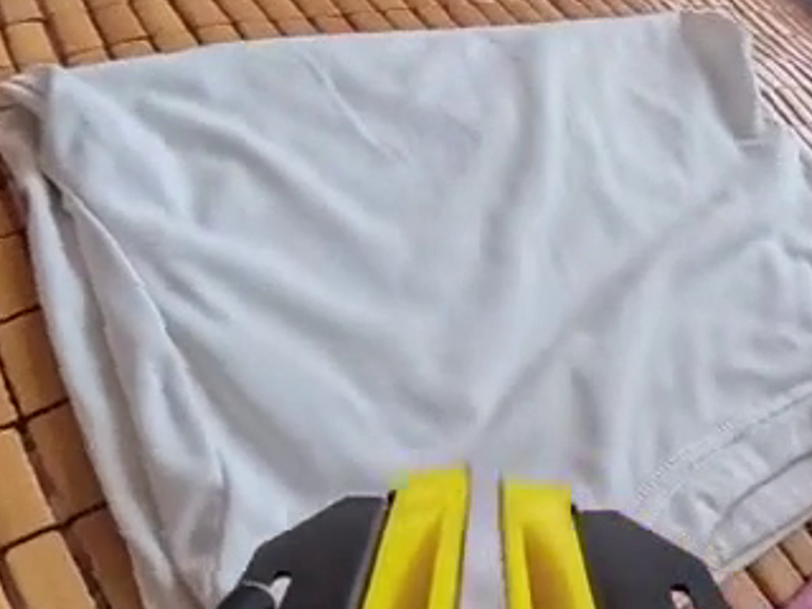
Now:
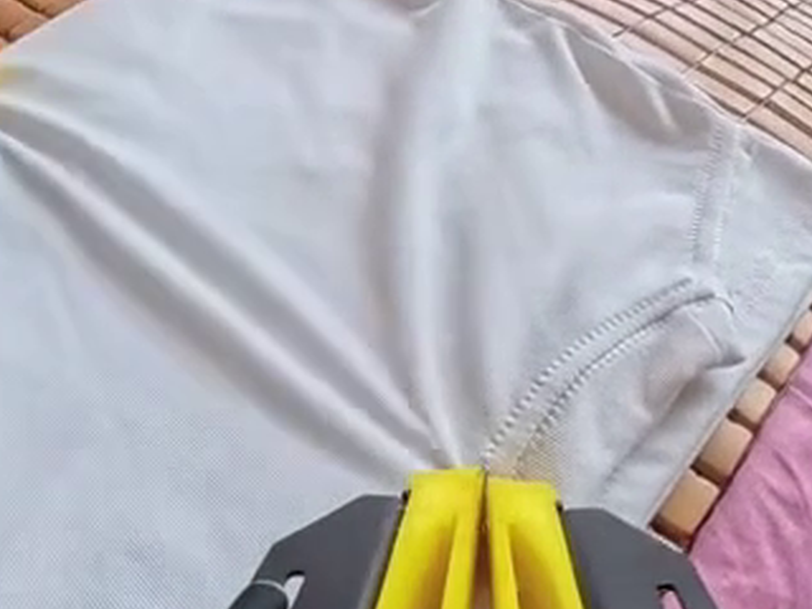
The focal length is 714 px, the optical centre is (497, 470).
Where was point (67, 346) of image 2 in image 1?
[545, 279]
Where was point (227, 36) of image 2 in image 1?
[630, 106]
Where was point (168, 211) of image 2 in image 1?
[605, 221]
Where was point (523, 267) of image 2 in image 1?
[794, 346]
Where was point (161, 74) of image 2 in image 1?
[590, 116]
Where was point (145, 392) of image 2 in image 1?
[594, 329]
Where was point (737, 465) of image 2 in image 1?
out of view
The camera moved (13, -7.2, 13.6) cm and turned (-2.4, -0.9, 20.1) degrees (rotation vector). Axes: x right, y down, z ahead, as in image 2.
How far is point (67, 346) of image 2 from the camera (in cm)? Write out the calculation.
Match in image 1: (545, 279)
Lens distortion: too large to triangulate
Estimated depth ≈ 20.2 cm
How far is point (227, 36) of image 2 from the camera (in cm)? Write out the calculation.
Match in image 1: (630, 106)
Lens distortion: too large to triangulate
Estimated depth ≈ 28.5 cm
